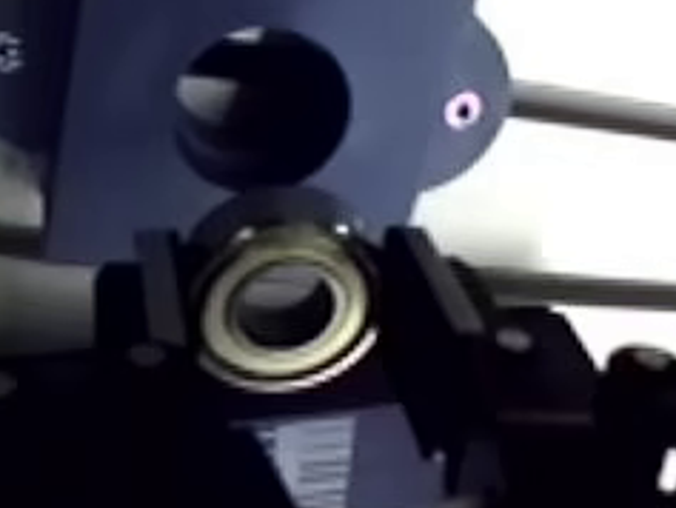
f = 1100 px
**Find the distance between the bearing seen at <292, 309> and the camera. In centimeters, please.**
Approximately 18.4 cm

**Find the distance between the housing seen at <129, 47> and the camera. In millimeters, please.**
Approximately 194 mm

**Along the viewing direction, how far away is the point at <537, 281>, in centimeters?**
Approximately 28.5 cm

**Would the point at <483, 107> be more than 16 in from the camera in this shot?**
No

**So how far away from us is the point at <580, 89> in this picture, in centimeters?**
Approximately 25.4 cm

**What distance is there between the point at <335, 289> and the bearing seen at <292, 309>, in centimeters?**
Approximately 0.9 cm

